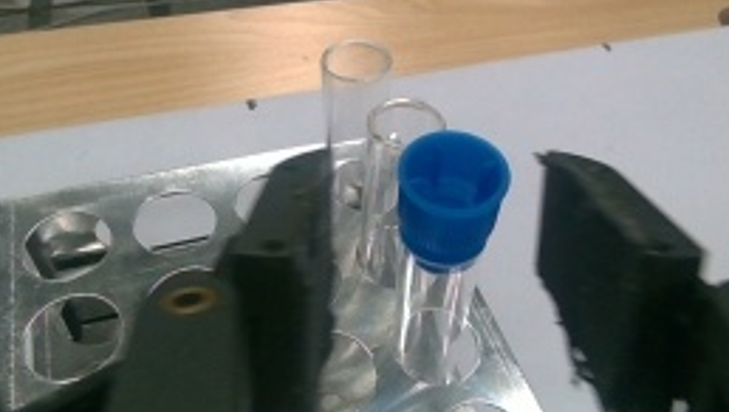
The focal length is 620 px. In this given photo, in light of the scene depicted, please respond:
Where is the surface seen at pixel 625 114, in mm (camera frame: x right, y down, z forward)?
(132, -46, 305)

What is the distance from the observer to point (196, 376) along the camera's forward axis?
2.45 inches

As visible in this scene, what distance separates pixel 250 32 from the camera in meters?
0.350

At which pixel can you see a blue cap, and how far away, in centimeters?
[453, 224], 8.2 centimeters

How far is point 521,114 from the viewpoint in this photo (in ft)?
0.974

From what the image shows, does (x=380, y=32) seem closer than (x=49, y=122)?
No

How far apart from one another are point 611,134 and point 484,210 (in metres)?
0.241

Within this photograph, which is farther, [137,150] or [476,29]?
[476,29]

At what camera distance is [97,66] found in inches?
12.58

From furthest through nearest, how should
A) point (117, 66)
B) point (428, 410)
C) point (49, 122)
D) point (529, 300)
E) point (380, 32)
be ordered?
point (380, 32) > point (117, 66) > point (49, 122) > point (529, 300) > point (428, 410)

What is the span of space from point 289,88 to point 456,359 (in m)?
0.219

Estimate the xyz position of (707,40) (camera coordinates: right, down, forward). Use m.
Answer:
(0.203, -0.098, 0.354)

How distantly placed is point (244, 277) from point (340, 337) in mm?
58

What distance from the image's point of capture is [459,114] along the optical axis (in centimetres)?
29.3

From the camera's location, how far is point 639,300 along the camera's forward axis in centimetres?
7.5

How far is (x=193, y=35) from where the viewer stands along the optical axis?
344mm

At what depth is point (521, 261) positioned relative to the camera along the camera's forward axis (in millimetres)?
240

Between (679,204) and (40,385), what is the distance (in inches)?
10.02
